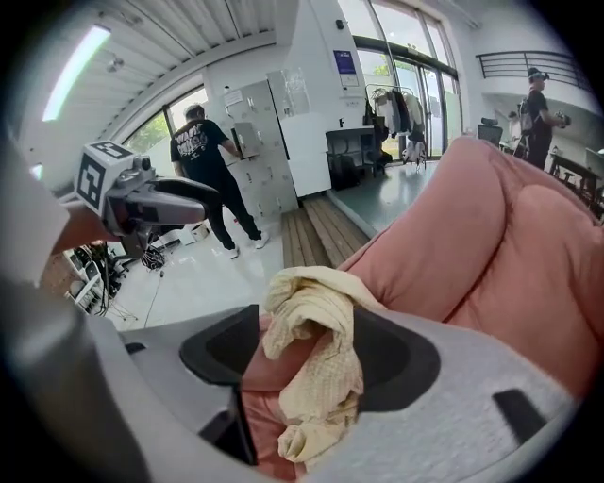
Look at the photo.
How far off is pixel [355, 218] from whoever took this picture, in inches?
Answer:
47.8
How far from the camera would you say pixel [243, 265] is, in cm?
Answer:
154.3
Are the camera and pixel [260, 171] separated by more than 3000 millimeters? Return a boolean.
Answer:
False
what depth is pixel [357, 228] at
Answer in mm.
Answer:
1147
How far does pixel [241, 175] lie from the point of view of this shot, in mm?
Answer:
1761
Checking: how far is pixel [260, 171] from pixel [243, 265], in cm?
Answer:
125.1
